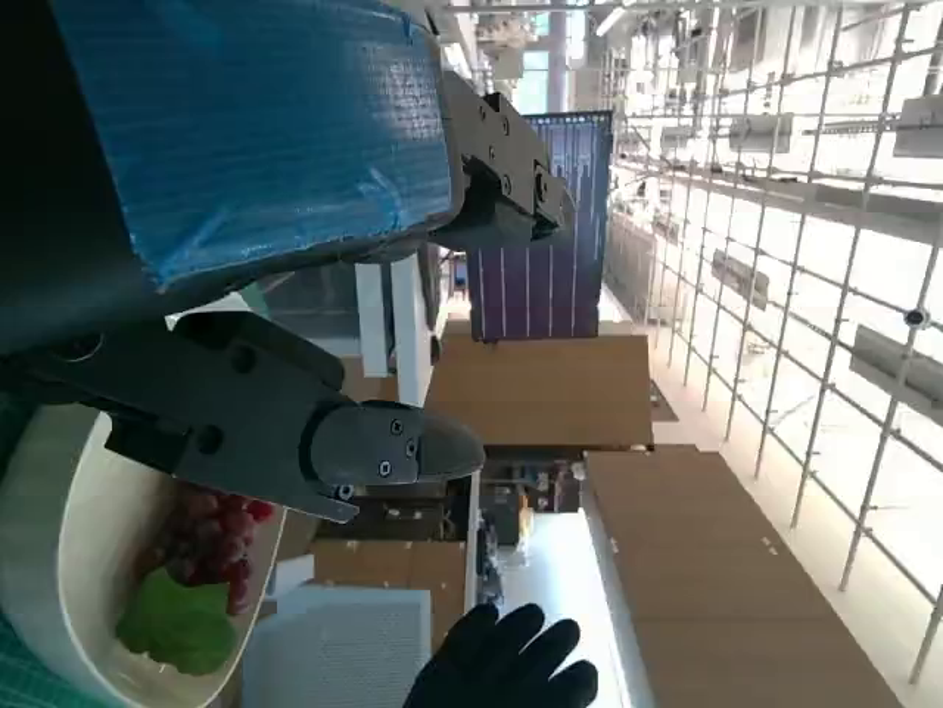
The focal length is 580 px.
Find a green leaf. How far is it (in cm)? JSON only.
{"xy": [179, 623], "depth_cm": 35.3}
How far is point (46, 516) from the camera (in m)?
0.250
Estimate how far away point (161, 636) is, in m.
0.353
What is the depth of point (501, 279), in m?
1.589
